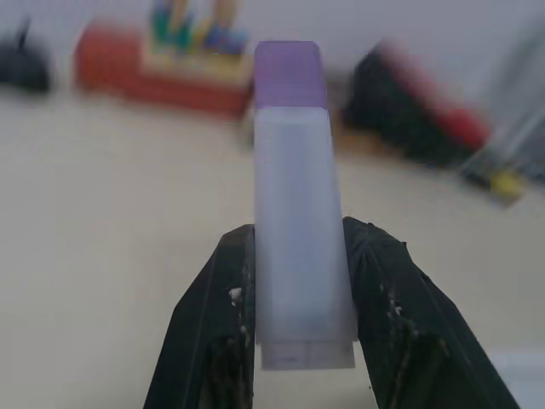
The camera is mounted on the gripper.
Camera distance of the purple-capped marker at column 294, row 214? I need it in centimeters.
Around 9.1 centimeters
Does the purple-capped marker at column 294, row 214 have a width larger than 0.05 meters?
No
